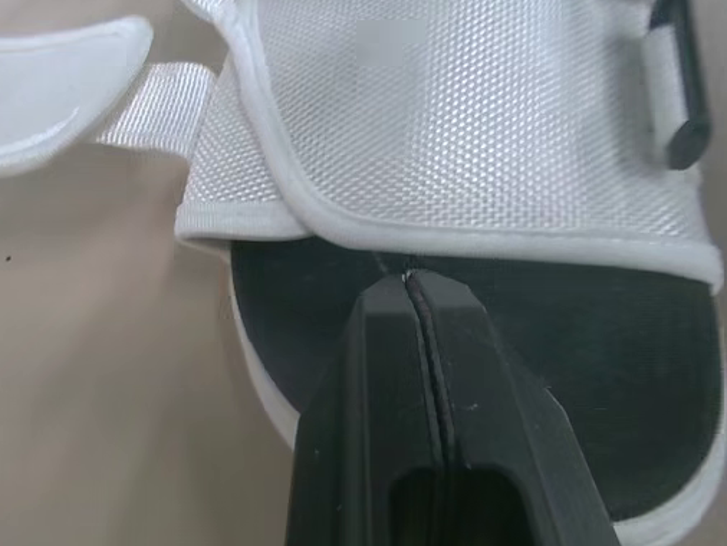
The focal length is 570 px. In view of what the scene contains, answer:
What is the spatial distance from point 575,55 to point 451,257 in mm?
54

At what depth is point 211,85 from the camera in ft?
0.468

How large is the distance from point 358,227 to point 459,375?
0.050 meters

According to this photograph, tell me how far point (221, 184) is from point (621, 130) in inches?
3.27

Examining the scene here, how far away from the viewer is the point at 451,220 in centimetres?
10.6

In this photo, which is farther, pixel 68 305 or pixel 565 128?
pixel 68 305

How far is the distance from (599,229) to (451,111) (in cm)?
3.7

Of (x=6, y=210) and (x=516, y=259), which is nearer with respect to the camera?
(x=516, y=259)

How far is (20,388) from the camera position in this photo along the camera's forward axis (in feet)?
0.455

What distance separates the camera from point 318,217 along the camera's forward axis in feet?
0.366

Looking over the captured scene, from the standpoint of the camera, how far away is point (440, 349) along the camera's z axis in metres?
0.068

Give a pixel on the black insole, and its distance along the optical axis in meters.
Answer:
(573, 358), 0.101 meters

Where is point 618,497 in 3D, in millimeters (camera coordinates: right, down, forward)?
(41, 36, 92)

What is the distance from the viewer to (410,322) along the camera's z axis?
72 millimetres

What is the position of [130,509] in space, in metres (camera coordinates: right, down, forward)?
(-0.048, 0.048, 0.115)

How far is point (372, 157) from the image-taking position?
114mm

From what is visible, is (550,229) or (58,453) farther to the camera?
(58,453)

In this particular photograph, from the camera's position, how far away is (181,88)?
0.142m
